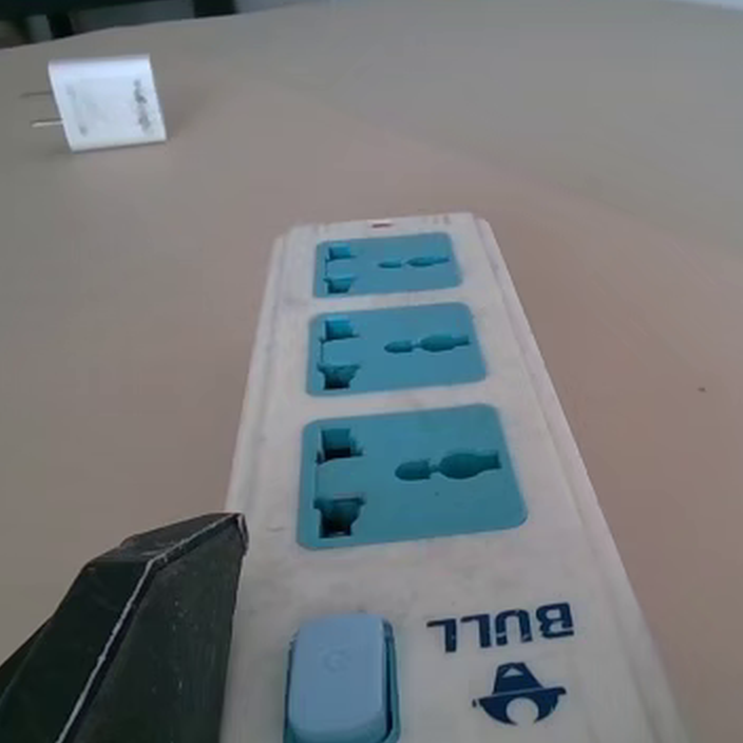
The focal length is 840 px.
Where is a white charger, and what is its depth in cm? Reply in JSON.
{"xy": [104, 104], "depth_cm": 39.6}
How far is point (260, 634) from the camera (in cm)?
10.2
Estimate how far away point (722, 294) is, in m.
0.269
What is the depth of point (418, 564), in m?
0.113
